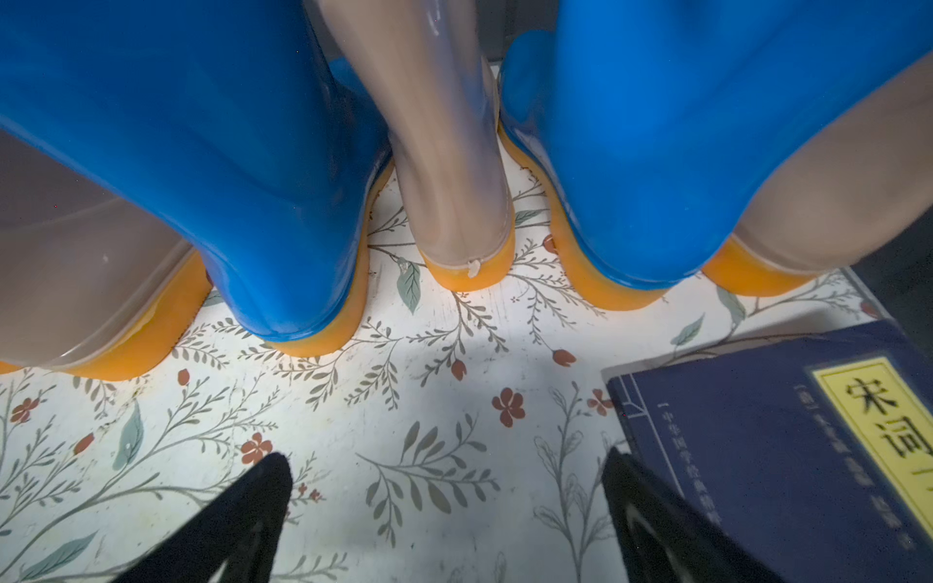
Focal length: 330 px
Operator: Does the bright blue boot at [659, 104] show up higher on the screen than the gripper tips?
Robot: yes
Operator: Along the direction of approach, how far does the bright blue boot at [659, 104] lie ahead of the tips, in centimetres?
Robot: 7.4 cm
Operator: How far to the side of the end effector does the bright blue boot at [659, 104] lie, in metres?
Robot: right 0.076 m
